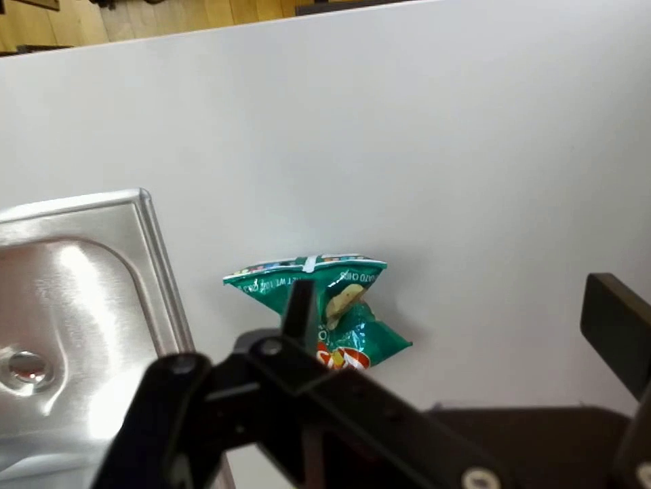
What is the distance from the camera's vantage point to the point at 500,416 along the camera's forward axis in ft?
0.295

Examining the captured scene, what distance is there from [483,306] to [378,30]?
26.6 cm

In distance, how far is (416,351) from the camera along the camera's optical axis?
48.4cm

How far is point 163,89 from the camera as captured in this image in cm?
39.4

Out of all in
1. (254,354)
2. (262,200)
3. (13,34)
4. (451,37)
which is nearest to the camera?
(254,354)

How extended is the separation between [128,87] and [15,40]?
1.100 metres

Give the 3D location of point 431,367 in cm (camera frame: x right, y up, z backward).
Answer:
(10.7, -12.3, -49.2)

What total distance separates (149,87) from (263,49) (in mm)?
94

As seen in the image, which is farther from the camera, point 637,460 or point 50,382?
point 50,382

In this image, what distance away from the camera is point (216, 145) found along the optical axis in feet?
1.345

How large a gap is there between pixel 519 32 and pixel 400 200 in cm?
16.3

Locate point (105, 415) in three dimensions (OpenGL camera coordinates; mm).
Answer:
(-257, -200, -601)

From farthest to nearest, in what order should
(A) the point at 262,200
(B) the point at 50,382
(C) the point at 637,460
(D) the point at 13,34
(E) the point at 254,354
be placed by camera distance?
(D) the point at 13,34 → (B) the point at 50,382 → (A) the point at 262,200 → (E) the point at 254,354 → (C) the point at 637,460

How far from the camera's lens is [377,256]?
0.448 metres

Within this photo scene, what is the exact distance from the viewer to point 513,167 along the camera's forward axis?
1.375ft

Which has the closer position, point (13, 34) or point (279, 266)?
point (279, 266)

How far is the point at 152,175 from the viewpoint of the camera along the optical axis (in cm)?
41.8

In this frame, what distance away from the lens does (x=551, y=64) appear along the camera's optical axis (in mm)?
389

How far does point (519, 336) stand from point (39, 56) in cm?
47.9

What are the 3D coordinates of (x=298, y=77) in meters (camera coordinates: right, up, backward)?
(-0.021, 0.132, -0.391)

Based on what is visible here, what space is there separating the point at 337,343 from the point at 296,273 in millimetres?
68

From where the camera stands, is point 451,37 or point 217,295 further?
point 217,295

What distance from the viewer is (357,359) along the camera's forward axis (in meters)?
0.411
